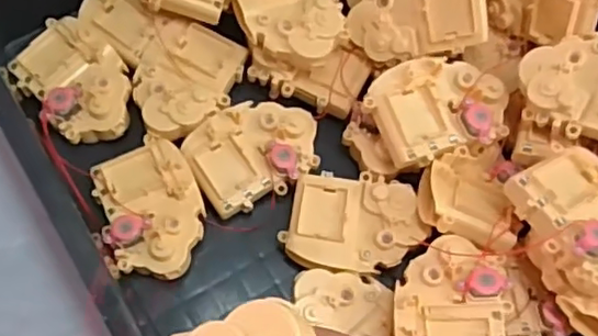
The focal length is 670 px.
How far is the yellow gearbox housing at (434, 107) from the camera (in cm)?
47.8
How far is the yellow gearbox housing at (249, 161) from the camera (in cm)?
50.3
